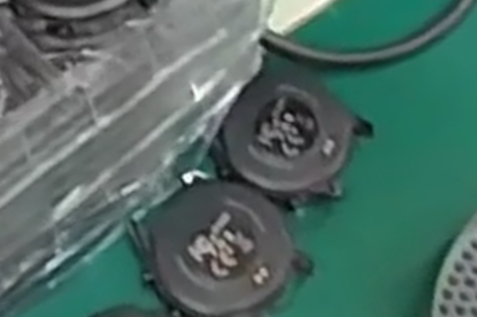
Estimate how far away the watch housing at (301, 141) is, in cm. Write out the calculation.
Endpoints: (232, 106), (346, 166)
Actual size ≈ 4.3 cm
Apparent size = √((346 − 232)² + (166 − 106)²) = 129 px
Focal length ≈ 1180 px
Depth = focal length × actual size ÷ apparent size = 1180 × 4.3 ÷ 129 = 39.3 cm
